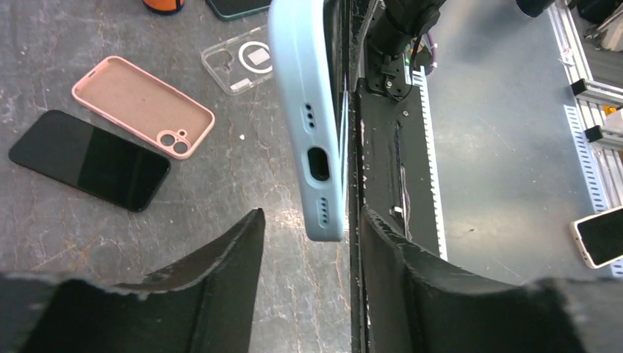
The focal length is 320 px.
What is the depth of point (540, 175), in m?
0.565
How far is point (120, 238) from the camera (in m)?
0.338
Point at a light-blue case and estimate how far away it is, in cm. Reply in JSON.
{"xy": [294, 16], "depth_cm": 6.6}
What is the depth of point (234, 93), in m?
0.433
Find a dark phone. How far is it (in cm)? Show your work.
Pixel: (65, 148)
Edges: (26, 132), (157, 189)
Span in the image = sqrt((157 - 26)**2 + (189 - 132)**2) = 143 px
Actual span ~ 14.8 cm
Depth = focal length * actual span / span in the image = 320 * 14.8 / 143 = 33.1 cm
